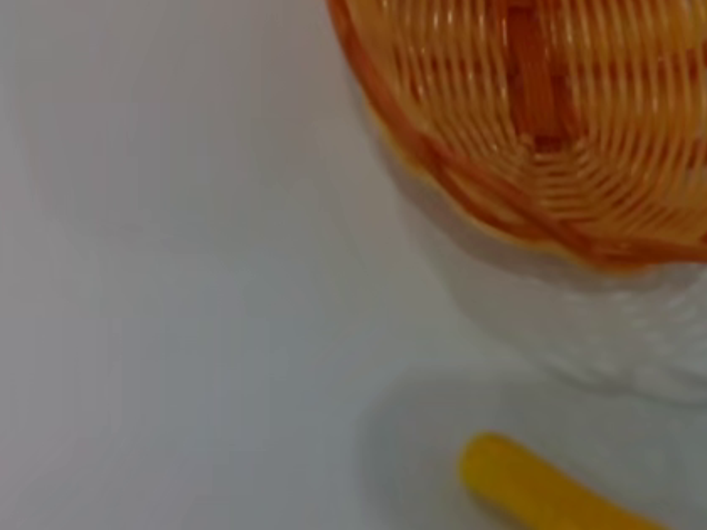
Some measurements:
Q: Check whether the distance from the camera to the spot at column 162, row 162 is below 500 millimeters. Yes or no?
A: yes
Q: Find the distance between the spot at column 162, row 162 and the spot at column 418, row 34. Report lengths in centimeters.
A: 7.0 centimeters
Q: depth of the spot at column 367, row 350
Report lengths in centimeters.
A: 23.0 centimeters
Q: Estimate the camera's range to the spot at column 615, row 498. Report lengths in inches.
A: 8.7 inches
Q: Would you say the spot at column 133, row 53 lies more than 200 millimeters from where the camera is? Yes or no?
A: yes
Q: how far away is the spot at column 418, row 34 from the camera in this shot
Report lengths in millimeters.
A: 256 millimeters
